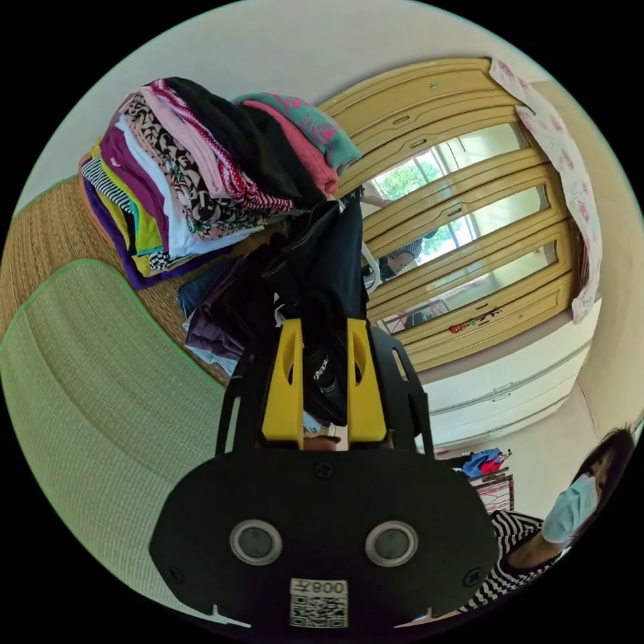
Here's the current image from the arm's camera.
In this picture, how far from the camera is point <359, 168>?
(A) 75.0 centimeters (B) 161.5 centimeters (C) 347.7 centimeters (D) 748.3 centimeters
A
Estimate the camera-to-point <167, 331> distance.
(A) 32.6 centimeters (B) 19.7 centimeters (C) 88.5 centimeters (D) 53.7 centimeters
A
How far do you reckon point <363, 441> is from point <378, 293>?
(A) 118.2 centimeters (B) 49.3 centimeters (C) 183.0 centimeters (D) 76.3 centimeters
A
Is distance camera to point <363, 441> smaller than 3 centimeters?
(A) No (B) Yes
A
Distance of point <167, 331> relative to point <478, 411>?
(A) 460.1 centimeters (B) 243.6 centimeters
B
